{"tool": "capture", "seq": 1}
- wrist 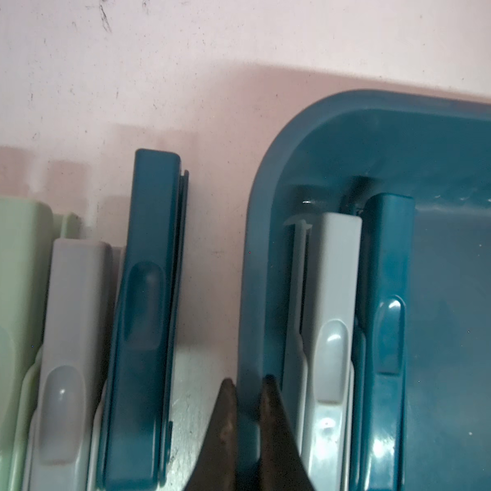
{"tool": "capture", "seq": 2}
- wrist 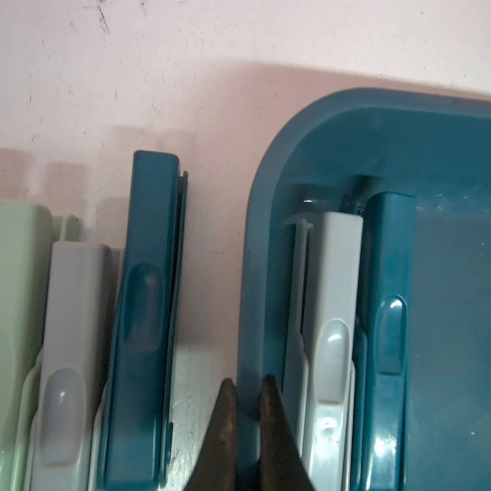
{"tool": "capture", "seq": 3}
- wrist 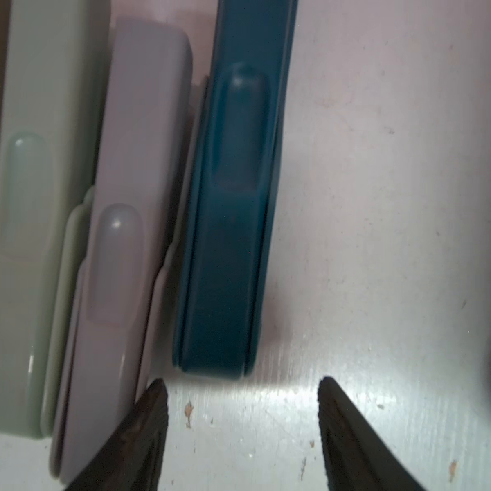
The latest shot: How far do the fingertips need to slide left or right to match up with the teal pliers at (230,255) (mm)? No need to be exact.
left: 2
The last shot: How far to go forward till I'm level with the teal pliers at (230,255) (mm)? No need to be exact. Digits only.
8
